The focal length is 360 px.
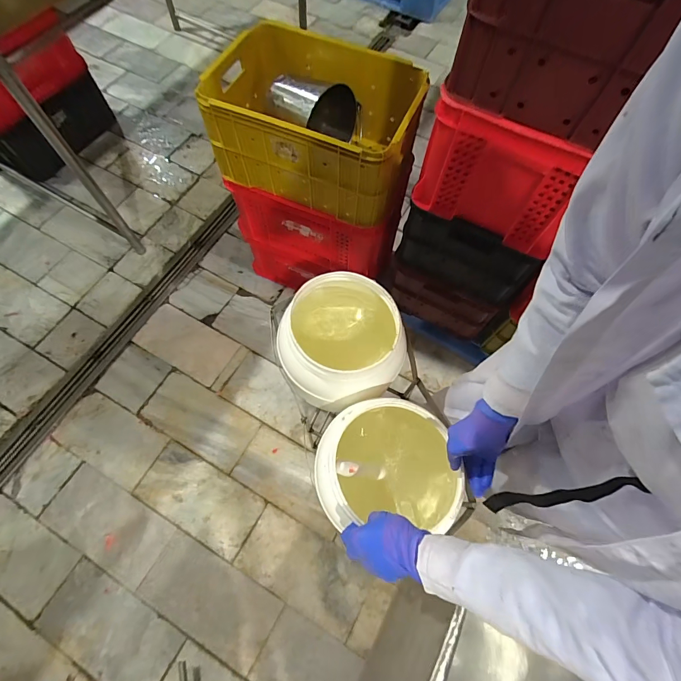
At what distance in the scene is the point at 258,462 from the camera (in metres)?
1.210

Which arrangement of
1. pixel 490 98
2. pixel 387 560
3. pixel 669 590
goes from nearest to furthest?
1. pixel 669 590
2. pixel 387 560
3. pixel 490 98

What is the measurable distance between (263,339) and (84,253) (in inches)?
34.05

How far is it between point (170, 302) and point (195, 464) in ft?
2.141

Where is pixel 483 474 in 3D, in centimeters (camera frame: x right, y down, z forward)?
(22.3, 20.9, 56.2)

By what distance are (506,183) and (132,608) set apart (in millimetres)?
1468

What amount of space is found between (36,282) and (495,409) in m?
1.775

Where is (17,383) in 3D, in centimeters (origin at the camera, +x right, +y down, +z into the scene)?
(-116.6, 15.6, 130.0)

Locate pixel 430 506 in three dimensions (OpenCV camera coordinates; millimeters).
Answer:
(179, 331, 721)

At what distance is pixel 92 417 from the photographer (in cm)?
126.5

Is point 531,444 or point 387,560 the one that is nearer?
point 387,560

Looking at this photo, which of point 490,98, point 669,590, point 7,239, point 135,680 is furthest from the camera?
point 7,239

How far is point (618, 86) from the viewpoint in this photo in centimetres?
50.0

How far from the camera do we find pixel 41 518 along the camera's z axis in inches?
44.52

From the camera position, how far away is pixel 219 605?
3.448 ft

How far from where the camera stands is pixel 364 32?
2.204 meters

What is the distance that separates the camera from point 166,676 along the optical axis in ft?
3.210

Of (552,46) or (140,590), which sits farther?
(140,590)

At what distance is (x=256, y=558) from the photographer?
110.2 cm

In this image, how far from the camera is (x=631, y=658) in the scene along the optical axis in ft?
0.848

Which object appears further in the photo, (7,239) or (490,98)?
(7,239)

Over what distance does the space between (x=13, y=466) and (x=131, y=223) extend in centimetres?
102.5

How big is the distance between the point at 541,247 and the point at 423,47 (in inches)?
85.69
